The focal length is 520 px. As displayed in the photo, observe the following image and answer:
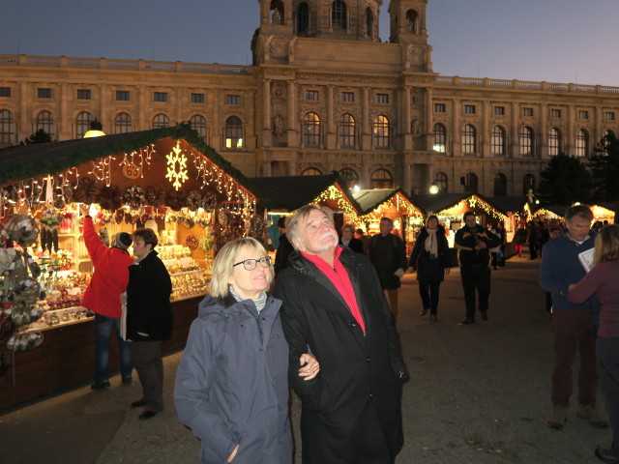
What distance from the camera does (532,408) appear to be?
15.5 ft

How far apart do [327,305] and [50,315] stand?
14.4 feet

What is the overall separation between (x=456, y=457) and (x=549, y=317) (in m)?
5.89

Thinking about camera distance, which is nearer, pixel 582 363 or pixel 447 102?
pixel 582 363

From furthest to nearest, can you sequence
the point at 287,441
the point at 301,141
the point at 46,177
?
the point at 301,141, the point at 46,177, the point at 287,441

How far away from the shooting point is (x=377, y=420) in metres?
2.64

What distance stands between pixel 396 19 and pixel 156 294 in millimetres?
45321

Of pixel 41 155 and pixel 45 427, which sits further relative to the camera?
pixel 41 155

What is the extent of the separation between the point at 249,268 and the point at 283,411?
69cm

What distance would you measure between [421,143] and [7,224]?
4095cm

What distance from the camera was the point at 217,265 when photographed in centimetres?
252

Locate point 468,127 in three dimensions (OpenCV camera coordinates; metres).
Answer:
(14.79, -9.75, 47.94)

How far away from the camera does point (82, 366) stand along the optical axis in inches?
229

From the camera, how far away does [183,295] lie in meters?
7.83

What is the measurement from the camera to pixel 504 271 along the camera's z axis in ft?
54.1

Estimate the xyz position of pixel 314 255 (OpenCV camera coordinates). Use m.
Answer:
(0.03, 0.13, 2.82)

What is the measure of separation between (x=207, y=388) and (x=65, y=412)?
11.0ft

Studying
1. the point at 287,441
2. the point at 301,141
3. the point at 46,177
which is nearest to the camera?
the point at 287,441

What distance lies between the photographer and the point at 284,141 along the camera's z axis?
40656 mm

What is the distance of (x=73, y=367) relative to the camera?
5703mm

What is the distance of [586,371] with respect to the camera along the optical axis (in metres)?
4.36

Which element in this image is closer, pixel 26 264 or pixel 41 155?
pixel 26 264

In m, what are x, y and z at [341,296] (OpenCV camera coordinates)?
(0.17, 0.33, 2.68)
